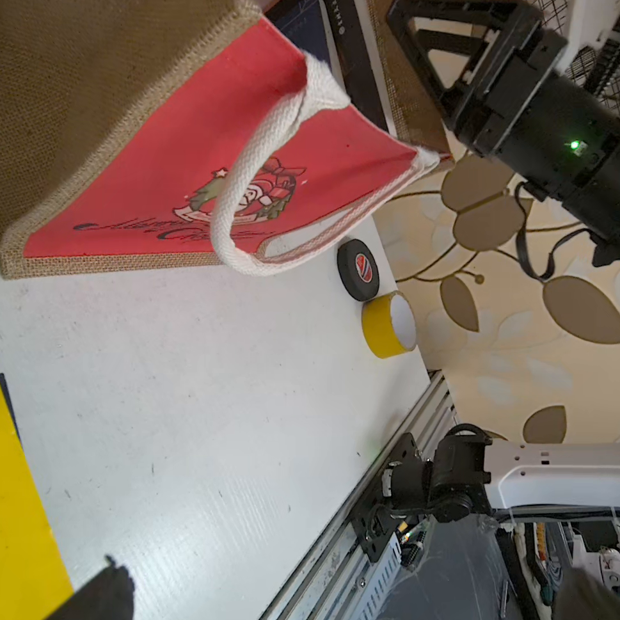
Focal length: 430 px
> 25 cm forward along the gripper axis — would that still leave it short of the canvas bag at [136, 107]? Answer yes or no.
No
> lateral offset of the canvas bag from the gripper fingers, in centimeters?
9.2 cm left
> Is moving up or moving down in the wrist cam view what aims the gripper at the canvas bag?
Up
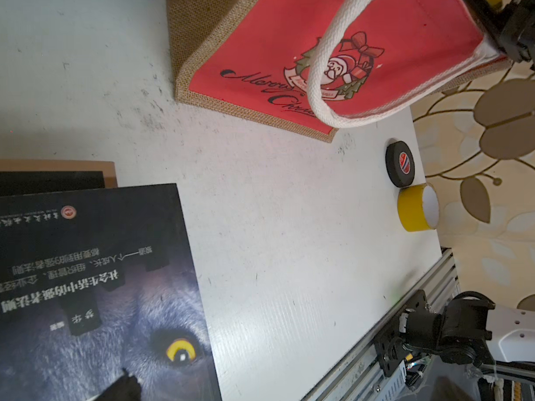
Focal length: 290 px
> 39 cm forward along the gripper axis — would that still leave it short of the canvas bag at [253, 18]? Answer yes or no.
No
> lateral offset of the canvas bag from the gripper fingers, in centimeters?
2.4 cm left
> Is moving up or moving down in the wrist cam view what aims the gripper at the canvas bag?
Up
